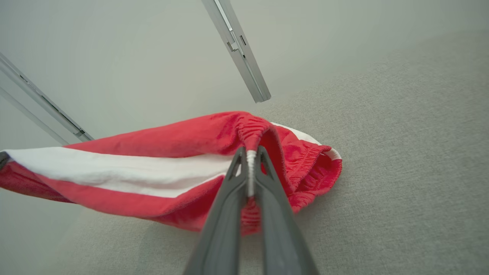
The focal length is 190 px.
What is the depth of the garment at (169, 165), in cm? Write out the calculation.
True size ≈ 7.7 cm
Edges: (162, 126), (180, 227)
Size in pixels = √((180 − 162)² + (227 − 126)²) = 103 px
Distance = focal length × true size ÷ size in pixels = 190 × 7.7 ÷ 103 = 14.2 cm
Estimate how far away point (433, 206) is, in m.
0.162
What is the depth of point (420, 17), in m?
0.556
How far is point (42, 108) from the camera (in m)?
0.915
